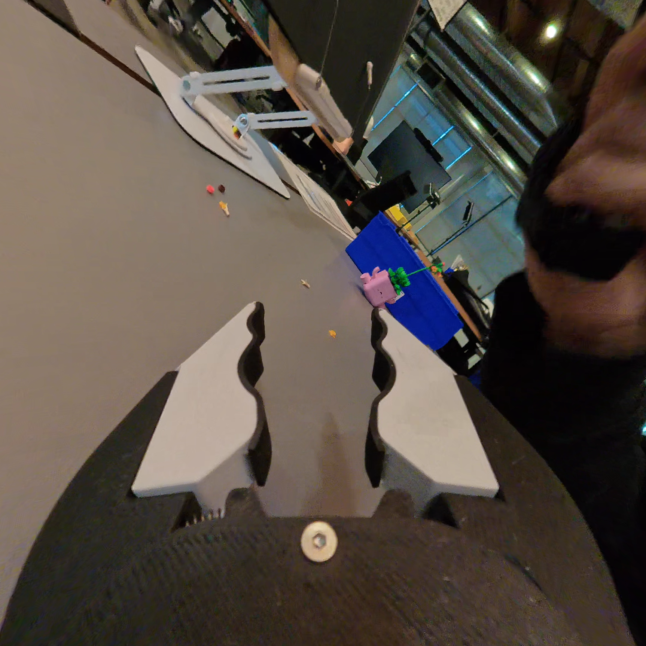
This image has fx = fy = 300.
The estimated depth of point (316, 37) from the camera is 31.5 centimeters.
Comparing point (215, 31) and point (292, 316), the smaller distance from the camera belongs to point (292, 316).
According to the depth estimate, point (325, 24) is 31.8 centimeters from the camera.
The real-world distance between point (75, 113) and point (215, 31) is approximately 609.9 centimeters.
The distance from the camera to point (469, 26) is 432.6 centimeters.
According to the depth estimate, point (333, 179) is 292.2 centimeters from the camera.
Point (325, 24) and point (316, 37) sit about 1.8 centimeters from each other.
